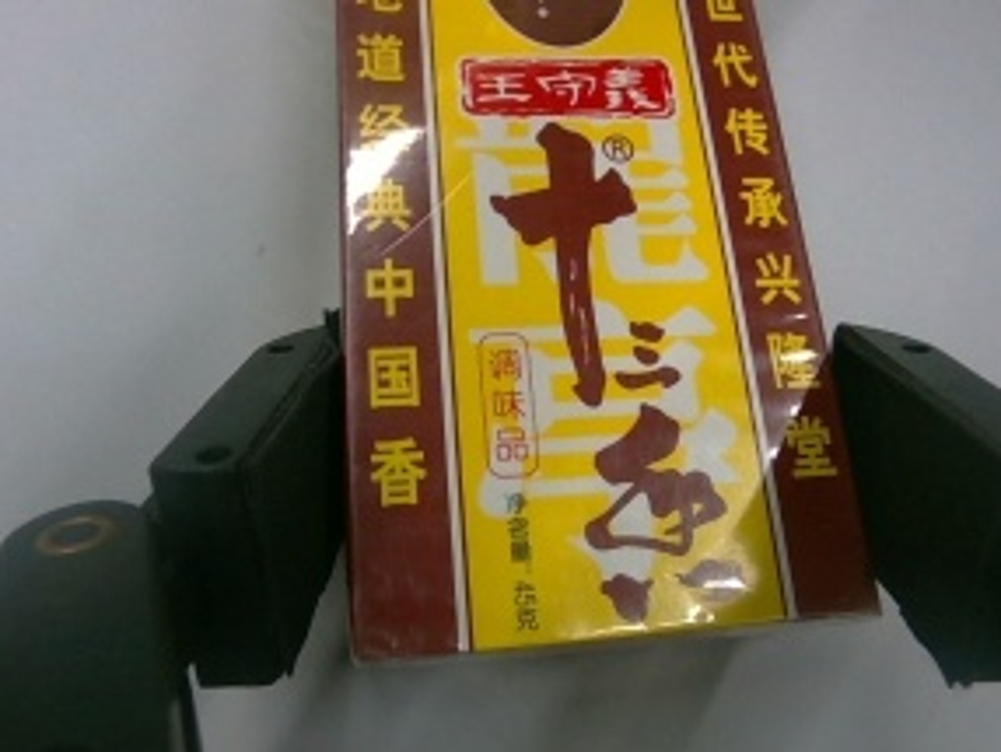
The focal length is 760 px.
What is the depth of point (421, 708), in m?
0.095
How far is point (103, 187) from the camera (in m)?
0.108
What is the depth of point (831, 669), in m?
0.106
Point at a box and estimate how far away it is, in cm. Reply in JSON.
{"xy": [603, 480], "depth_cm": 7.8}
